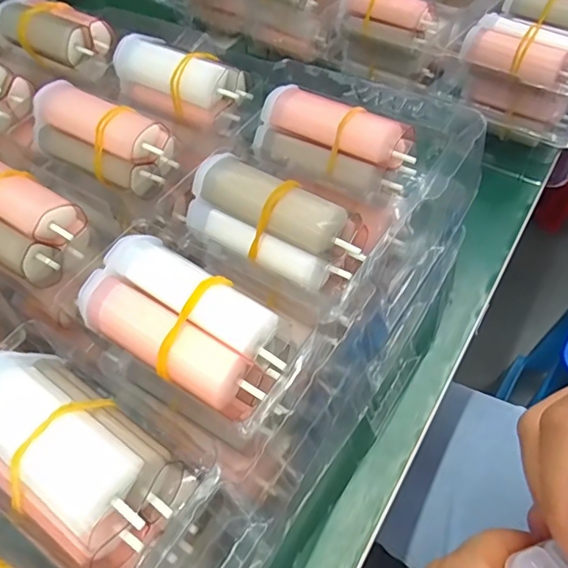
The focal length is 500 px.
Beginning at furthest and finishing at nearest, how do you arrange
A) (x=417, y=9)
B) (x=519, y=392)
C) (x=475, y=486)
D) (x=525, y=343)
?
1. (x=525, y=343)
2. (x=519, y=392)
3. (x=475, y=486)
4. (x=417, y=9)

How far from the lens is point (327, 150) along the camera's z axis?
0.209 meters

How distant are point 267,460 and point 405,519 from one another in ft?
0.837

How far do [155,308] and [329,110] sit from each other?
114mm

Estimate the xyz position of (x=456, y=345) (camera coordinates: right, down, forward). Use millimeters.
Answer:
(89, 32, 257)

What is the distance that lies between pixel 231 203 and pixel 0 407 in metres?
0.103

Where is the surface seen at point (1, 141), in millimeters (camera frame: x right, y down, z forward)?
(-145, -73, 255)

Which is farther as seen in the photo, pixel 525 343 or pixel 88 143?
pixel 525 343

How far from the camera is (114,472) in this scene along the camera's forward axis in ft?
0.443

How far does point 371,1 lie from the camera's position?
0.334 m

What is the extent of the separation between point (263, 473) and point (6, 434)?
0.289 ft

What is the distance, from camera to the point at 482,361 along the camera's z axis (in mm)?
1040

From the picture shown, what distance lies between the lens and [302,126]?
214 mm

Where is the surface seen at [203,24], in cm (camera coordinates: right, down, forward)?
(-7.0, -22.7, 43.5)

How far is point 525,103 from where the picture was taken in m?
0.317

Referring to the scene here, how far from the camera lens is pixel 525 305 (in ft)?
3.532

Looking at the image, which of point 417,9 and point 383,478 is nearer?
point 383,478

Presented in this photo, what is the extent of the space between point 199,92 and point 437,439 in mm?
299

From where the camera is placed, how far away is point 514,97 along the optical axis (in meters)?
0.317

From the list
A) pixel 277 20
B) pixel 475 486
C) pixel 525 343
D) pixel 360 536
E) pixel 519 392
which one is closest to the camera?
pixel 360 536

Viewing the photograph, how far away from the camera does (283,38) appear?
407 mm

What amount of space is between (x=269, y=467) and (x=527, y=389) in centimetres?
90.8

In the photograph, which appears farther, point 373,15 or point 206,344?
point 373,15
